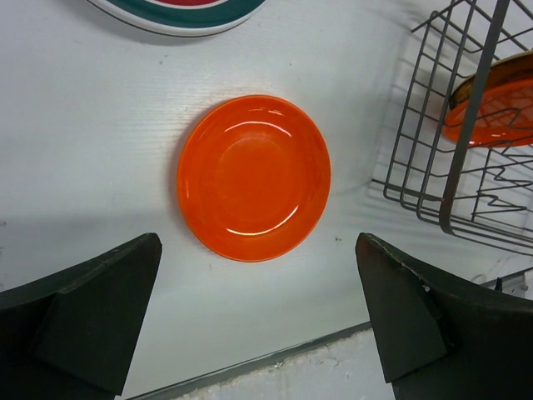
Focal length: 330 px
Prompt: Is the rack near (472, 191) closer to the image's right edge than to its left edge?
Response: Yes

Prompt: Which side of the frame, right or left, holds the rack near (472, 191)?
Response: Right

